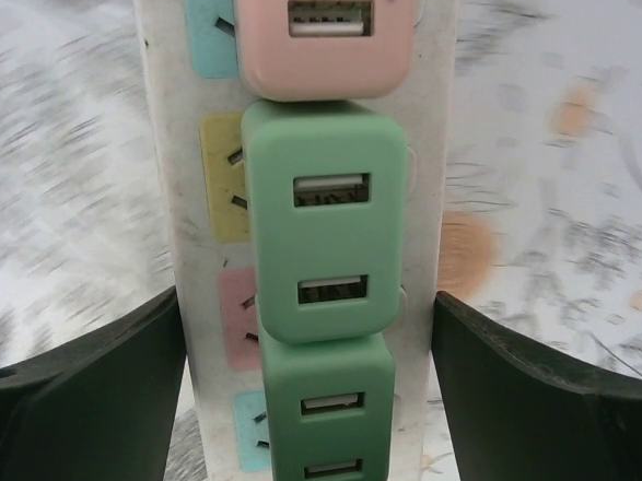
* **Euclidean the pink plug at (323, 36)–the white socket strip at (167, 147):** 4.8cm
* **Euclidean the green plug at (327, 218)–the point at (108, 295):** 10.2cm
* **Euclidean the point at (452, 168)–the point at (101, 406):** 12.7cm
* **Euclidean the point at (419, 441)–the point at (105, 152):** 14.5cm
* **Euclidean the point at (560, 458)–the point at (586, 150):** 12.8cm
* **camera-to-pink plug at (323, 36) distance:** 7.9cm
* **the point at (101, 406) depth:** 8.3cm
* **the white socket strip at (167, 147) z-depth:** 10.5cm
